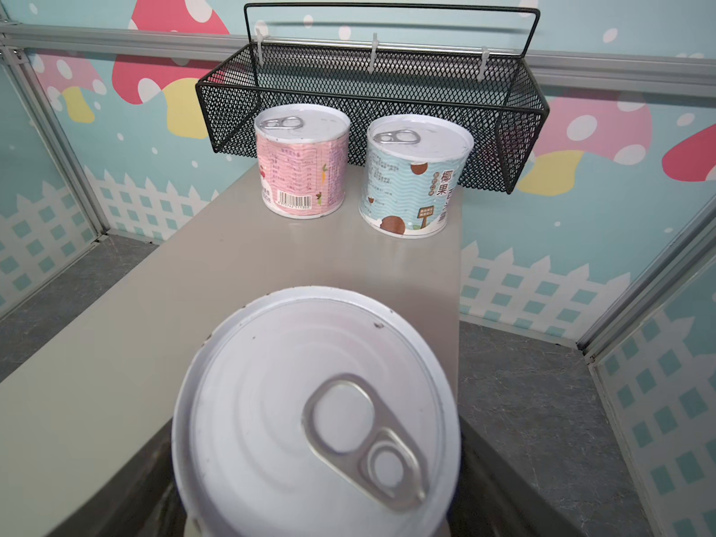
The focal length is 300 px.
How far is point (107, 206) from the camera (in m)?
0.810
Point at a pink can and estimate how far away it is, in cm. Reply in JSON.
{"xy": [301, 133], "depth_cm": 22.4}
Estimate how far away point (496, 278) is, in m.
0.585
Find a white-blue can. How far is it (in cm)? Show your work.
Pixel: (420, 148)
Opposite edges: (407, 237), (423, 115)
Size in pixels = √((423 − 407)² + (237 − 115)²) = 123 px
True size ≈ 9.4 cm
Depth = focal length × true size ÷ size in pixels = 300 × 9.4 ÷ 123 = 22.9 cm
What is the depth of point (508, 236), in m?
0.530
